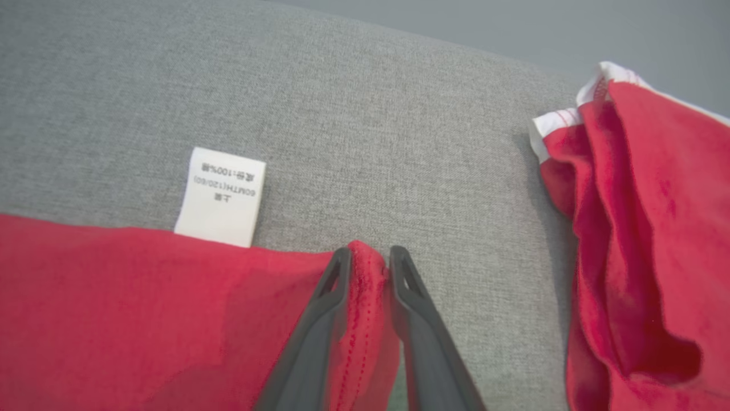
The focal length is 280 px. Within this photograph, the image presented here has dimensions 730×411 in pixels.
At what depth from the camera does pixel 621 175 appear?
114 millimetres

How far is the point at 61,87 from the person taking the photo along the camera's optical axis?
11.7 cm

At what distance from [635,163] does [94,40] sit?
0.817ft

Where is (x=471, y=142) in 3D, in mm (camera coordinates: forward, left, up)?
(145, -55, 44)

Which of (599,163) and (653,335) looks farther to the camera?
(599,163)

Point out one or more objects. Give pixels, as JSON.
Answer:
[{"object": "white care label", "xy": [221, 196]}]

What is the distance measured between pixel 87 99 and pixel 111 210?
58 millimetres

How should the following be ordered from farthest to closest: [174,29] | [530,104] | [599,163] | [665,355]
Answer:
[530,104]
[174,29]
[599,163]
[665,355]

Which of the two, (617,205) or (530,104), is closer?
(617,205)

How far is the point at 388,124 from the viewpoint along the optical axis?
5.51 inches

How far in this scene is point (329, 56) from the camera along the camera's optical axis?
0.153 m

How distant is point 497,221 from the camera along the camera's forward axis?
0.129 meters

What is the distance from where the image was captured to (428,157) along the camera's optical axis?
136 millimetres

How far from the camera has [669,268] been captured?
0.307 ft

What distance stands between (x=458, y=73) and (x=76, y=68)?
193mm

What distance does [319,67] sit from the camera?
14.8 cm

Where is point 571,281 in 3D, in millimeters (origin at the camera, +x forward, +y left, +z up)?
(125, -93, -24)

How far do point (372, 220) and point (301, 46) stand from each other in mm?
108
